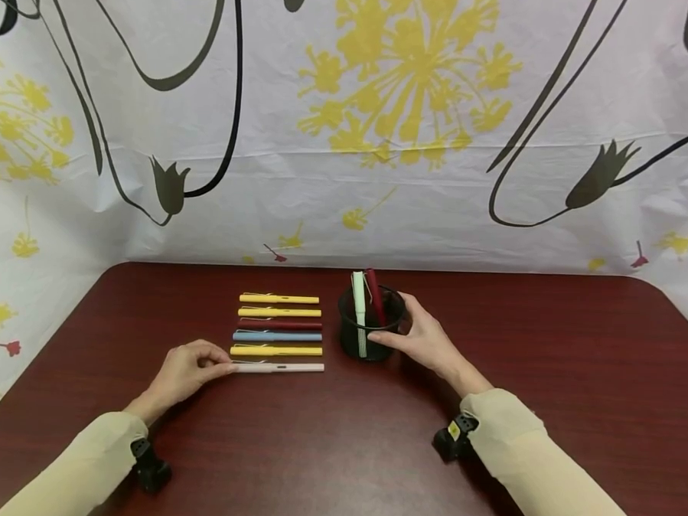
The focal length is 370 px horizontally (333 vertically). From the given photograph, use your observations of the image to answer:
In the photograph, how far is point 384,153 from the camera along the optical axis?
1.614 ft

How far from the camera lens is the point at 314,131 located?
0.469m

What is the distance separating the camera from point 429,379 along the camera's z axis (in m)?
0.520

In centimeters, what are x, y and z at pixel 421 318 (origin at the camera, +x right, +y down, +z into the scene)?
(9.9, 8.6, 48.9)

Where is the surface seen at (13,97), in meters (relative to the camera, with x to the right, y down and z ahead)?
(-0.404, -0.218, 0.399)

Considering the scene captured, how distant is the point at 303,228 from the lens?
0.592 metres

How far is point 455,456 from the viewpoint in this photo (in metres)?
0.437

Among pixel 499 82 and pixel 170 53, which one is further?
pixel 499 82

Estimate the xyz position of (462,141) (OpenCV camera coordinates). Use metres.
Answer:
(0.149, -0.166, 0.485)

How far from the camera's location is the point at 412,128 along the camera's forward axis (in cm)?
46.8

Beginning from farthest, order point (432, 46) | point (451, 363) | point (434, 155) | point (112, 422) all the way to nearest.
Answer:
point (434, 155), point (451, 363), point (432, 46), point (112, 422)

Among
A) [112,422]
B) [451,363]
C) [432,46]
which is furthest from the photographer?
[451,363]

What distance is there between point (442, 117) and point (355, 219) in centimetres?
19.7

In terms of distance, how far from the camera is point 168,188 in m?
0.516

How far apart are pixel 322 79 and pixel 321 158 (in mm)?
109

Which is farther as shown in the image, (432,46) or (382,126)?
(382,126)

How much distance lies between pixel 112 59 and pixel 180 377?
0.434 meters

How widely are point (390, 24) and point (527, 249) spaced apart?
0.439m

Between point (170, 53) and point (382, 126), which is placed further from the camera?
point (382, 126)

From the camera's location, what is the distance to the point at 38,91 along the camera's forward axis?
0.430 metres

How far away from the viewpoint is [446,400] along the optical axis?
500 mm

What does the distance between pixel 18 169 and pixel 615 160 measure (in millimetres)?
800

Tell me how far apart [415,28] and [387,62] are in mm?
42
